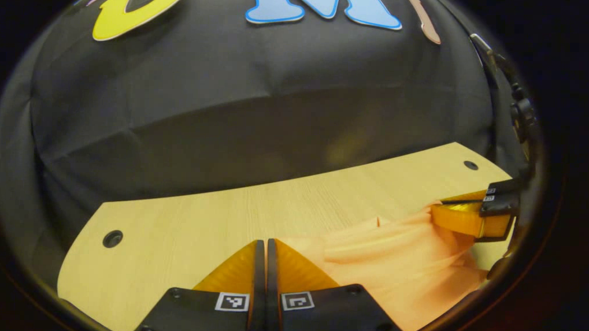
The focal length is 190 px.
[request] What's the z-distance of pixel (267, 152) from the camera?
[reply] 361 mm
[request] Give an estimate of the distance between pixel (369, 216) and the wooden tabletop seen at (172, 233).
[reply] 311 mm
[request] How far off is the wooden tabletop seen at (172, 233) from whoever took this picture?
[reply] 230 mm
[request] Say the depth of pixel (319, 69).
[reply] 312 mm
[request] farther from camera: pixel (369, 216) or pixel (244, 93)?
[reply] pixel (244, 93)
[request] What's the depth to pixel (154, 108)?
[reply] 273 mm
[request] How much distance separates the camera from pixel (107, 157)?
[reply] 277 mm
